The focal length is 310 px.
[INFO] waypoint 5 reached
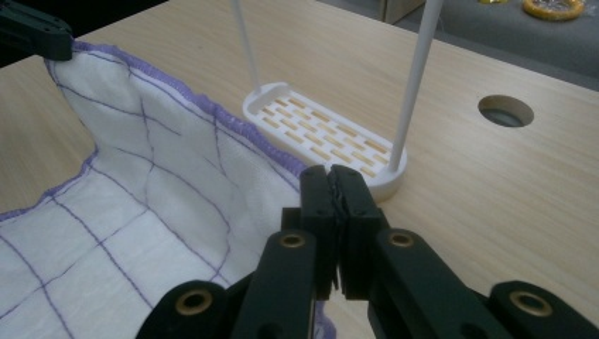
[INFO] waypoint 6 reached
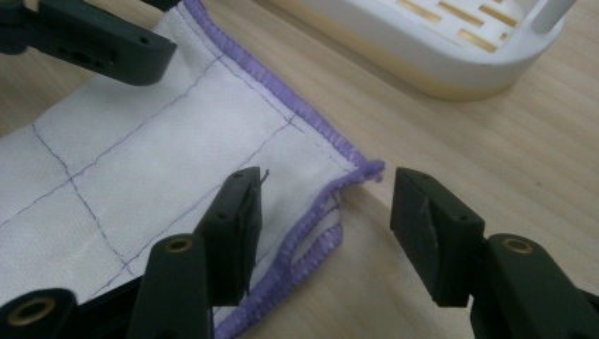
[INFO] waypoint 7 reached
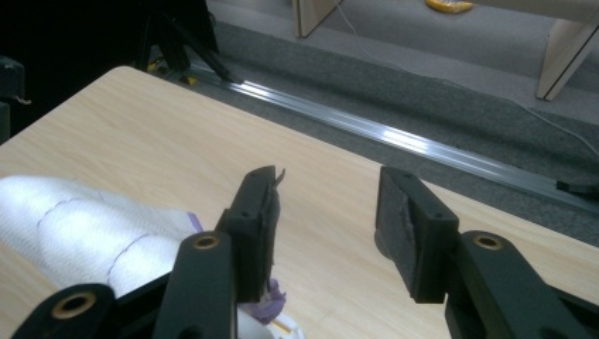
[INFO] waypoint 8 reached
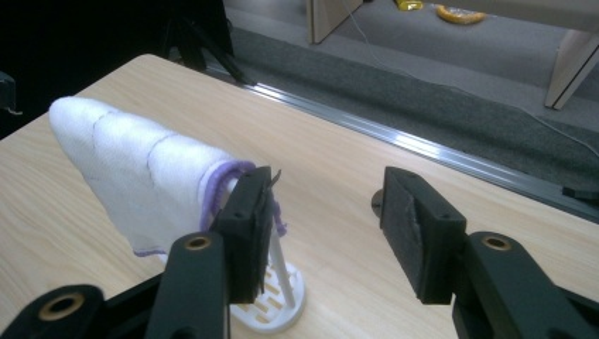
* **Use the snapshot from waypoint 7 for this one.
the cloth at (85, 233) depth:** 12 centimetres
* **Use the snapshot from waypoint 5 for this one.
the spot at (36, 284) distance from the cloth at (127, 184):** 9 centimetres
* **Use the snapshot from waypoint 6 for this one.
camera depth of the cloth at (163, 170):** 12 centimetres
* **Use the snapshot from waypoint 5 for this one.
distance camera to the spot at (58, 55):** 21 centimetres
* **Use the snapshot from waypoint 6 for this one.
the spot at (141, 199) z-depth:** 13 centimetres
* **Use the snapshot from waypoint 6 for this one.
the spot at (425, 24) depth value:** 14 centimetres
